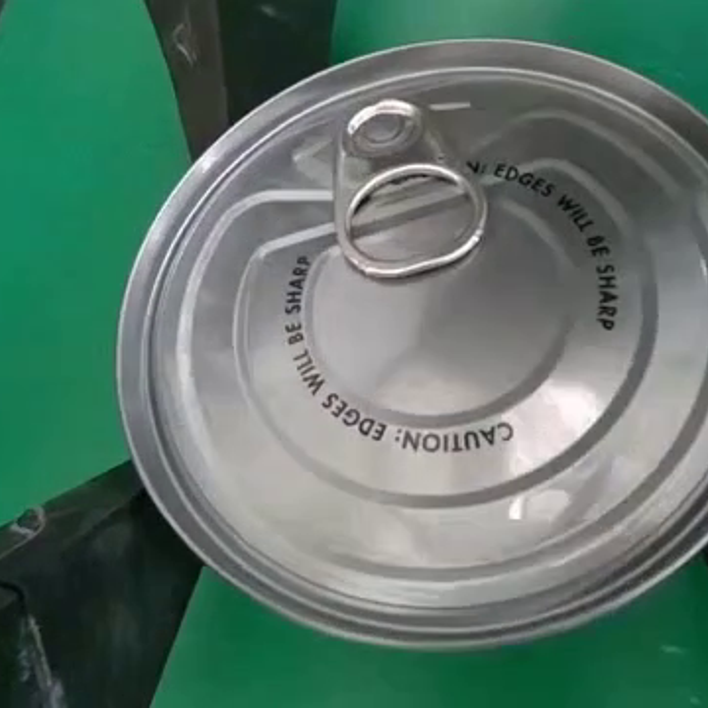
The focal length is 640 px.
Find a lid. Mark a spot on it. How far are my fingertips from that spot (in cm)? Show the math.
Where the fingertips would meet: at (466, 463), depth ≈ 10.9 cm
Lid: at (457, 374), depth ≈ 7.9 cm
Forward = object depth − fingertip depth = 7.9 − 10.9 = -3.0 cm
Right of the fingertips ≈ -0.4 cm
Down from the fingertips ≈ -1.6 cm
Straight-line distance = √(forward² + right² + down²) = √((-3.0)² + (-0.4)² + (-1.6)²) = 3.4 cm
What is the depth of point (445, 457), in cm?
7.7
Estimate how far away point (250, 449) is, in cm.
8.1
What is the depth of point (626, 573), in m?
0.070
